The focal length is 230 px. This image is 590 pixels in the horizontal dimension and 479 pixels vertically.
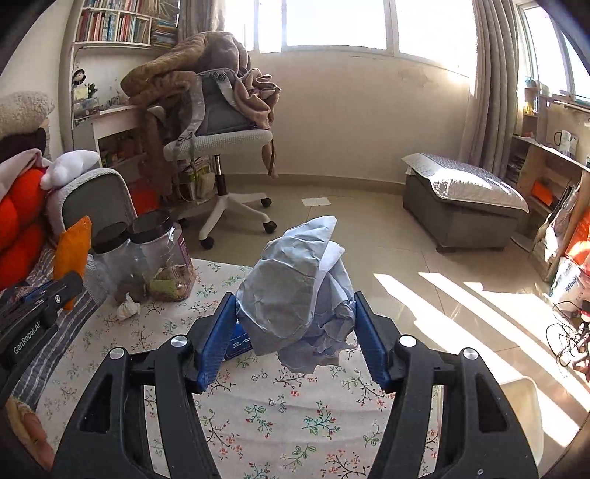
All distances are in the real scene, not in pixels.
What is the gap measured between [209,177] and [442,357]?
173.9cm

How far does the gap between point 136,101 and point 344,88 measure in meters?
1.26

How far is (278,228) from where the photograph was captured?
114.2 cm

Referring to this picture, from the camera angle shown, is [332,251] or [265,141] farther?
[265,141]

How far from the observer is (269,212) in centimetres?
131.0

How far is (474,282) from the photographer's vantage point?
0.75m

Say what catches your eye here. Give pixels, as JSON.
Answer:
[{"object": "peel", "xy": [72, 254]}]

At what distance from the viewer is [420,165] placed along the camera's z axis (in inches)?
40.96

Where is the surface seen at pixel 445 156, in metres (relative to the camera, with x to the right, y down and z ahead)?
(1.101, -0.621, 1.321)

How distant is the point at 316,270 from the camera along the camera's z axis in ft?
0.31

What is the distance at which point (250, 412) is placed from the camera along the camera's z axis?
229 millimetres

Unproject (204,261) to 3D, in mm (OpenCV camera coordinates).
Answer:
(-214, 48, 505)

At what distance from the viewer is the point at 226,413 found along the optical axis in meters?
0.22

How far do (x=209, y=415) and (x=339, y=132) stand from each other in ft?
5.35

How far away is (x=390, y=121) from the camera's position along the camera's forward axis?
131.4 cm

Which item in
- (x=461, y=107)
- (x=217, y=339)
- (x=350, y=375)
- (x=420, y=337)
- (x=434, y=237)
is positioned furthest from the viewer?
(x=461, y=107)

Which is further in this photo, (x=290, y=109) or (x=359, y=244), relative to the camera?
(x=290, y=109)

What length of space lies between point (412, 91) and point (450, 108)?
0.31m
